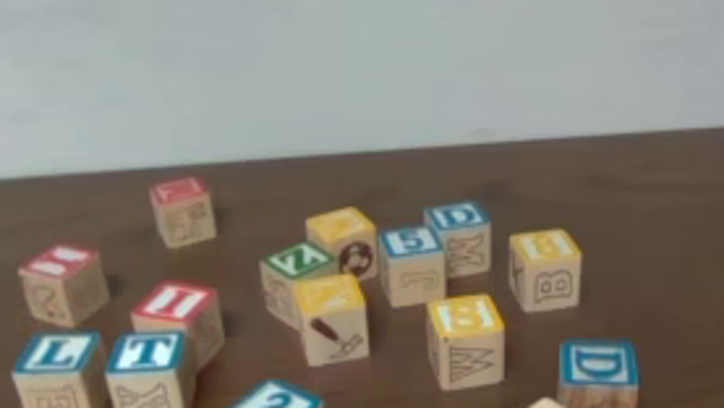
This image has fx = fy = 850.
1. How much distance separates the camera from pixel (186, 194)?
roughly 20.2 inches
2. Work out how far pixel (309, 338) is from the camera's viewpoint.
roughly 15.6 inches
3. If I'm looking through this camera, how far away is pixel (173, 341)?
roughly 14.8 inches
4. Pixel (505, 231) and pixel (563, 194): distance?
roughly 2.5 inches
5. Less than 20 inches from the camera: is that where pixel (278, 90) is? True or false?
false
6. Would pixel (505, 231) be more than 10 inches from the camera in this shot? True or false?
true
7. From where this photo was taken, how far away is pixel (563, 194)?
roughly 21.5 inches
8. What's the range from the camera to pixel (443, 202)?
roughly 21.6 inches
